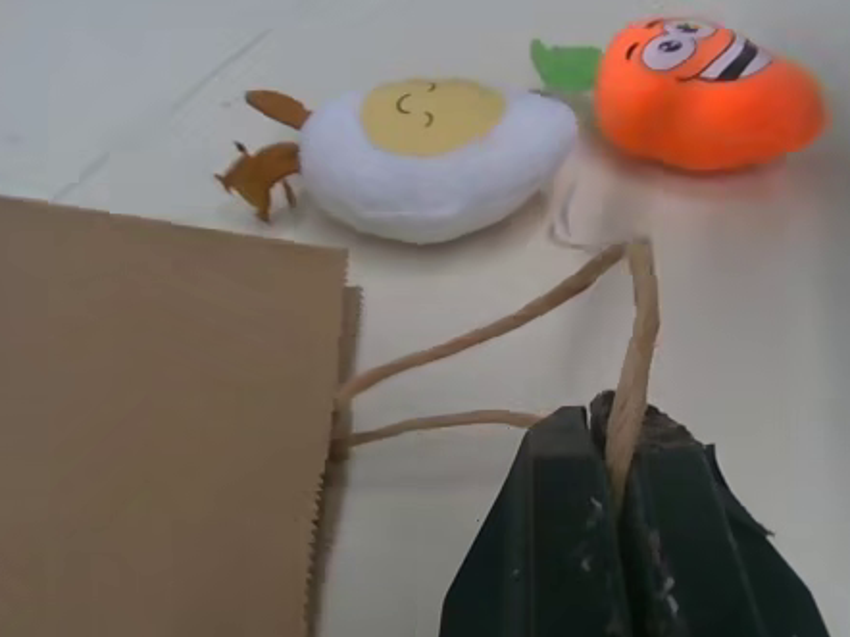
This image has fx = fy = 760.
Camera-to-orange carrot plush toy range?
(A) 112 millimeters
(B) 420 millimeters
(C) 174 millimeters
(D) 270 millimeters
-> D
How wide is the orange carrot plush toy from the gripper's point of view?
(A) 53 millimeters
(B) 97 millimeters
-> A
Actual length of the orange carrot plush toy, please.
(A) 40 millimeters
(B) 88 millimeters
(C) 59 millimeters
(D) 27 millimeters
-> B
